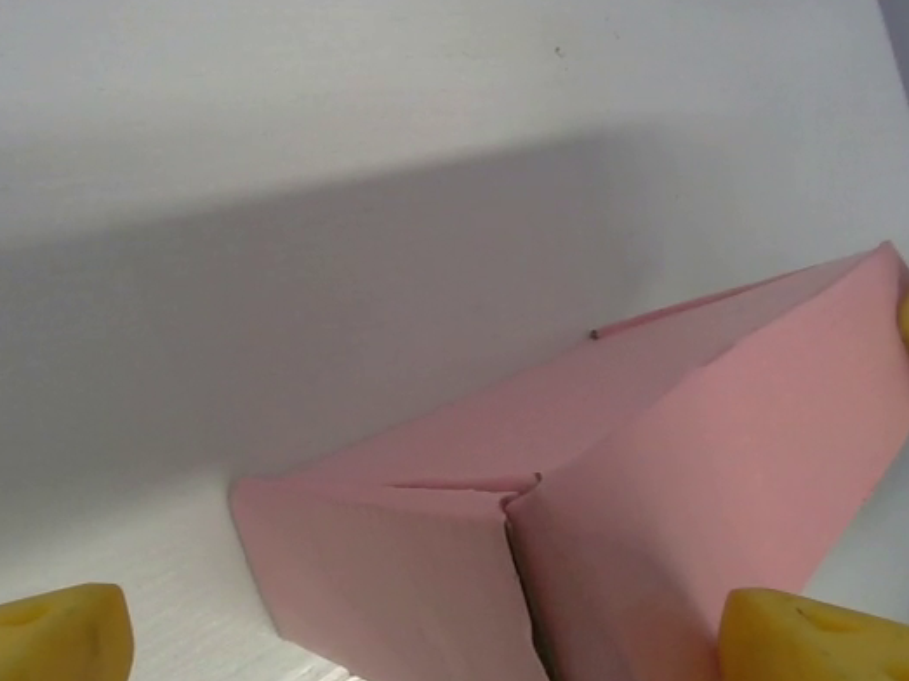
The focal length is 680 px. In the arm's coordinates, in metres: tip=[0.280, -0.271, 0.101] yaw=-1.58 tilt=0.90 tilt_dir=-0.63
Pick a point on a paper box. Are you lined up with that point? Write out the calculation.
Paper box: pixel (522, 558)
Going straight down, the gripper lands at: (212, 579)
Error right in the image ~ 0.004 m
Error up in the image ~ 0.008 m
Image right, in the arm's axes = (cos(yaw), sin(yaw)) = (cos(-1.58), sin(-1.58)) = (-0.009, -1.000)
Image up, in the arm's axes = (-sin(yaw), cos(yaw)) = (1.000, -0.009)
Move = error right * image right + error up * image up = 0.004 * (-0.009, -1.000) + 0.008 * (1.000, -0.009) = (0.008, -0.004) m
New position = tip + move = (0.280, -0.271) + (0.008, -0.004) = (0.288, -0.275) m
Length of the move = sqrt(0.008**2 + (-0.004)**2) = 0.009 m
Lined up (within 0.02 m)? 0.009 < 0.02, so yes
